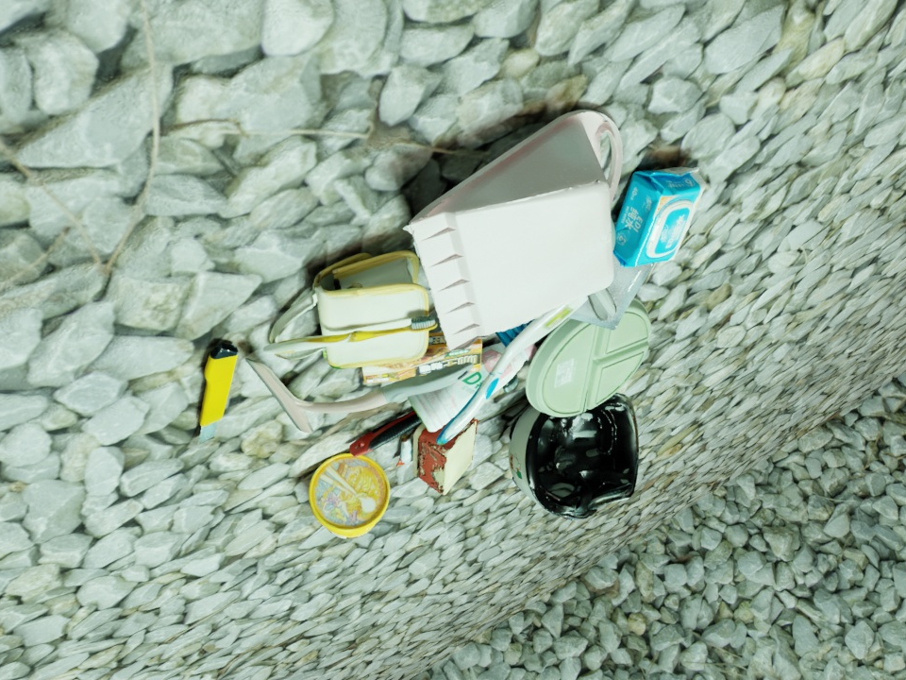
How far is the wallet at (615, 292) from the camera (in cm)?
119.5
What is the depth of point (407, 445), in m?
1.364
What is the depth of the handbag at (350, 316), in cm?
97.8
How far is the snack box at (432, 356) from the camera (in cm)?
111.1
